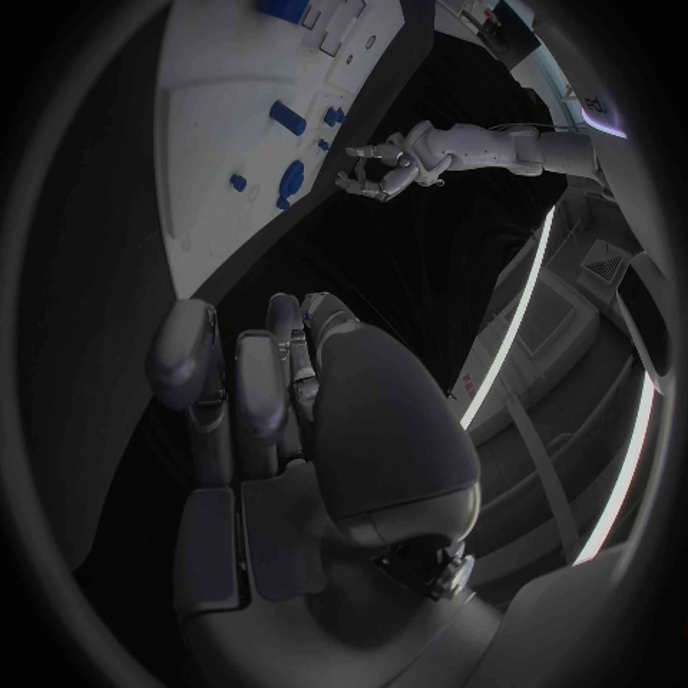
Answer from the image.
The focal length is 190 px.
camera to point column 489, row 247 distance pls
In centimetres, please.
101.9 centimetres

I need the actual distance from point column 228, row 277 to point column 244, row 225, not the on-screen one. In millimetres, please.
102 millimetres

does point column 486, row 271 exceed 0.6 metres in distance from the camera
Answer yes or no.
yes

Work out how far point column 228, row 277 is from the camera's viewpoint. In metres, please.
0.321 metres

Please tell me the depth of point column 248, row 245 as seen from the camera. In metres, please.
0.325 metres

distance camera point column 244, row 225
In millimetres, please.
255 millimetres

